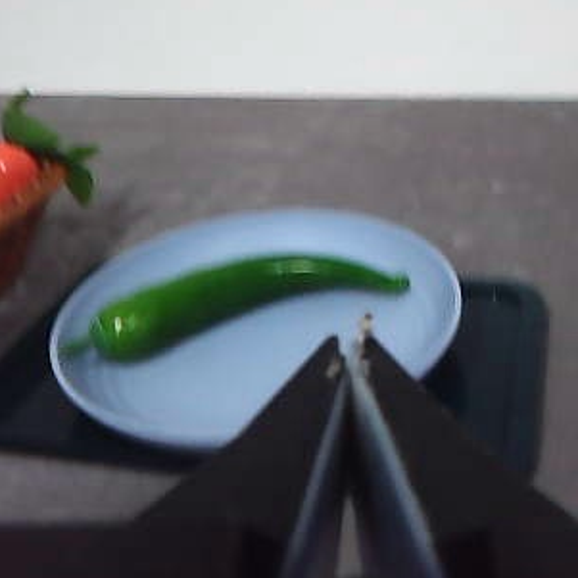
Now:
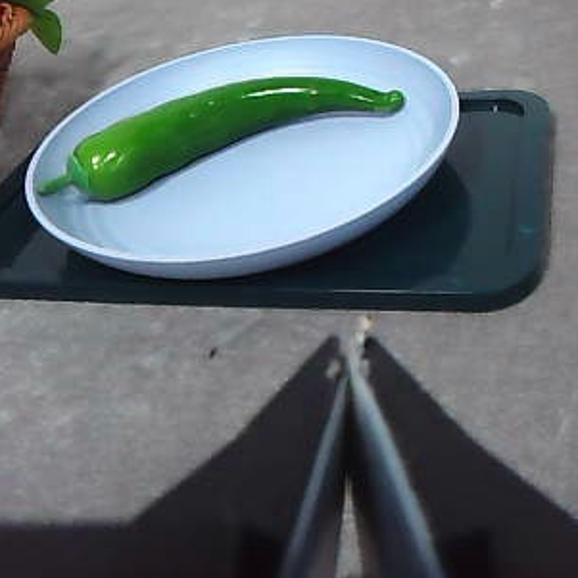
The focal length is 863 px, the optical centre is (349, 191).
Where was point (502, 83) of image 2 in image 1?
[501, 269]
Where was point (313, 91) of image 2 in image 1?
[325, 269]
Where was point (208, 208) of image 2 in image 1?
[219, 377]
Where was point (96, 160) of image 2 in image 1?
[117, 323]
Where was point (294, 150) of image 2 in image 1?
[303, 323]
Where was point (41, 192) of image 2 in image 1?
[64, 353]
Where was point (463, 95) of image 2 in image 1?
[465, 281]
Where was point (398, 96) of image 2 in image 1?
[403, 280]
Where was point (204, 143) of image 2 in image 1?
[219, 310]
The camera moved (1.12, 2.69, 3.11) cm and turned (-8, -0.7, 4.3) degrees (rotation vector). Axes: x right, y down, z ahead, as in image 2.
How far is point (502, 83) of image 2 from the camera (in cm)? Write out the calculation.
Match in image 1: (501, 269)
Lens distortion: small
Without the rotation = (501, 269) rotated by (8, 0.7, -4.3) degrees = (512, 136)
Shift in y = 136 − 83 = 53 px
Pixels from centre = 136 − 191 = -55 px
Depth = (focal length × move down − pixels from centre × move ahead) / shift = (863 × 2.69 − (-55) × 3.11) / 53 = (2321.47 − (-171.05)) / 53 = 2492.52 / 53 = 47.0 cm
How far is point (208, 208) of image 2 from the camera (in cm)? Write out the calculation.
Match in image 1: (219, 377)
Lens distortion: small
Without the rotation = (219, 377) rotated by (8, 0.7, -4.3) degrees = (242, 262)
Shift in y = 262 − 208 = 54 px
Pixels from centre = 262 − 191 = 71 px
Depth = (focal length × move down − pixels from centre × move ahead) / shift = (863 × 2.69 − 71 × 3.11) / 54 = (2321.47 − 220.81) / 54 = 2100.66 / 54 = 38.9 cm
